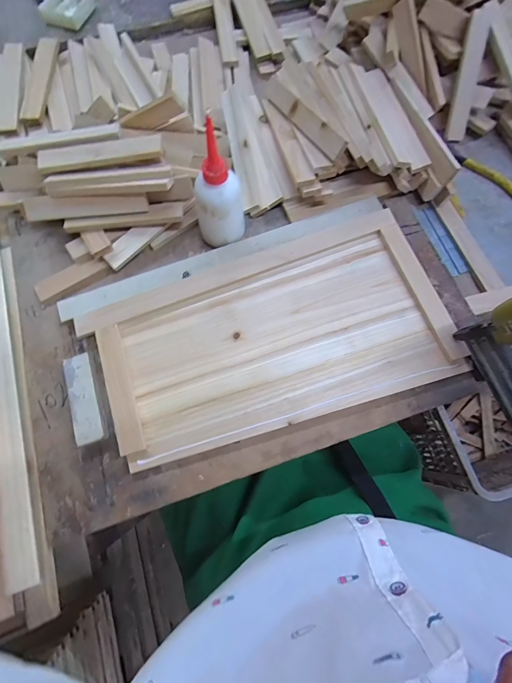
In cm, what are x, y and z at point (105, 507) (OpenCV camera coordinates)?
(-16.6, 18.4, 35.4)

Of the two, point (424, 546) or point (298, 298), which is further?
point (298, 298)

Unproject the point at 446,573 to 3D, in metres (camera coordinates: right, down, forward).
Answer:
(0.151, 0.184, 0.254)

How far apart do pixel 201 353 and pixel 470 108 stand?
564mm

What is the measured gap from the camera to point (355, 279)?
436 mm

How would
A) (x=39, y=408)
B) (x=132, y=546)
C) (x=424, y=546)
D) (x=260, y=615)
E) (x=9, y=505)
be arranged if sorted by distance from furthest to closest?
(x=132, y=546) → (x=39, y=408) → (x=9, y=505) → (x=424, y=546) → (x=260, y=615)

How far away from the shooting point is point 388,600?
0.758ft

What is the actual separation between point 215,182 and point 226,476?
0.335m

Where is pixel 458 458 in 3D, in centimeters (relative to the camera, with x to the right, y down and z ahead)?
(46.3, 26.8, 73.3)

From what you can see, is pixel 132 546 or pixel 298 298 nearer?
pixel 298 298

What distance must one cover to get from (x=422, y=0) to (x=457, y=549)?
688 millimetres

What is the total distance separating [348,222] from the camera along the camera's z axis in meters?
0.461

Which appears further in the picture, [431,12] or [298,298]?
[431,12]

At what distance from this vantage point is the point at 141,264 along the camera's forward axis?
0.448 meters

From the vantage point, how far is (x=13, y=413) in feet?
1.180

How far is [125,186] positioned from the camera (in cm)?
40.7

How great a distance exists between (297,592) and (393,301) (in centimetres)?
34.2

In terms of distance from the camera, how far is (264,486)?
42.4 centimetres

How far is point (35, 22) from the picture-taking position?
575 millimetres

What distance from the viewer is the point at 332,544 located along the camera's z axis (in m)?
0.288

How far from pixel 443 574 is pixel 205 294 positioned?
367mm

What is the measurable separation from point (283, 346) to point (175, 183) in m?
0.258

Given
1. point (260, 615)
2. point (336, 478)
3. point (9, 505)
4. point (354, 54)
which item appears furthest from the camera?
point (354, 54)
